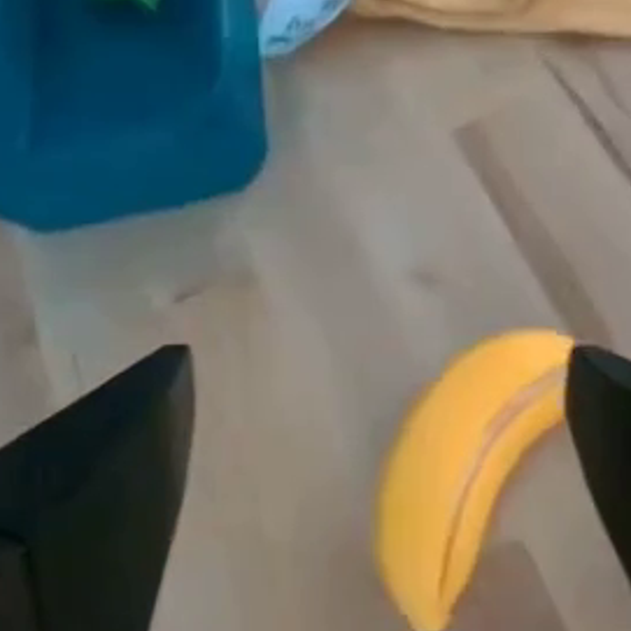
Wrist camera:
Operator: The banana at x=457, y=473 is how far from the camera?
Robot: Around 8.2 inches.
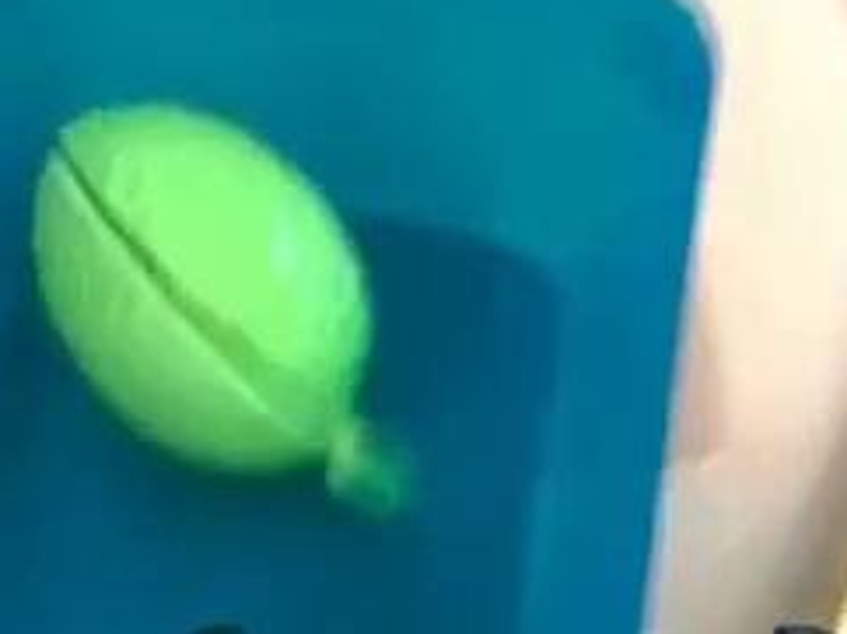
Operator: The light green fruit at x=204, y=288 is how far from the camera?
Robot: Around 6.7 inches.
